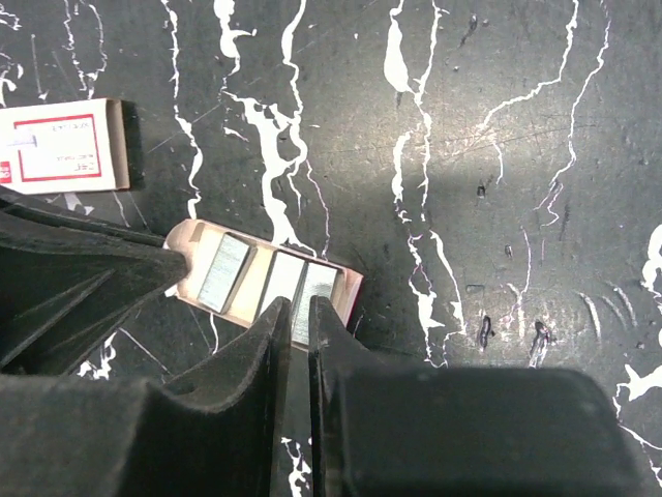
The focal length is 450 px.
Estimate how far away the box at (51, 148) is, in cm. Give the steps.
Real size ~ 3.8 cm
Endpoints: (47, 105), (55, 192)
Size in the image = sqrt((55 - 47)**2 + (192 - 105)**2) = 87 px
Distance from the camera = focal length * real size / size in the image = 450 * 3.8 / 87 = 19.7 cm
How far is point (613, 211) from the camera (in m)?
0.167
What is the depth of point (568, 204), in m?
0.170
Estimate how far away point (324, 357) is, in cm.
9.1
